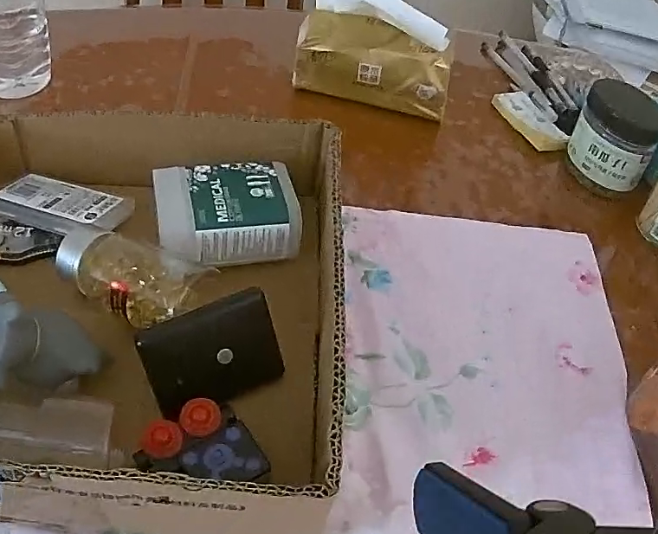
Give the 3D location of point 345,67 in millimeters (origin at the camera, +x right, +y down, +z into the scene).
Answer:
(18, -164, 517)

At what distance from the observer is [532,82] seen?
0.59 meters

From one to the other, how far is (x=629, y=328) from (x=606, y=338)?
2.8 centimetres

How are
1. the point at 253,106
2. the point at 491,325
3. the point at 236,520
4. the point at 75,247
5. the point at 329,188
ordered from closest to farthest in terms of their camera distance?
the point at 236,520 → the point at 75,247 → the point at 329,188 → the point at 491,325 → the point at 253,106

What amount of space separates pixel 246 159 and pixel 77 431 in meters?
0.22

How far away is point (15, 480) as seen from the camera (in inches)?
8.93

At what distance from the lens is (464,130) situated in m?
0.54

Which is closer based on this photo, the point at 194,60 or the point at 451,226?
the point at 451,226

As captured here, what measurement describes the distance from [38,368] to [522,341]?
0.28 metres

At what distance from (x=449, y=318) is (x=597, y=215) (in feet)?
0.62

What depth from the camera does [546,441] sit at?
35.1 cm

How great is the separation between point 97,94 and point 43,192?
0.537 ft

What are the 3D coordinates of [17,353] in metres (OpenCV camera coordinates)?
(-0.139, 0.038, 0.264)

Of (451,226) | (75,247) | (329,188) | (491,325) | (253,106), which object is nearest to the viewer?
(75,247)

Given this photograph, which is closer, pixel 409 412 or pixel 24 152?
pixel 409 412

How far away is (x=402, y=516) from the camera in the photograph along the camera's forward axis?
1.017 ft

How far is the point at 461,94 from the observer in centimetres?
57.6

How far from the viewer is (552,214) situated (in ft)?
1.59

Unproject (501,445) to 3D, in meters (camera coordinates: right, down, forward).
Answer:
(0.100, 0.098, 0.346)

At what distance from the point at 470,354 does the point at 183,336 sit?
7.02 inches

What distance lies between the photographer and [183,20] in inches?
24.12

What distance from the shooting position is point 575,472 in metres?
0.34
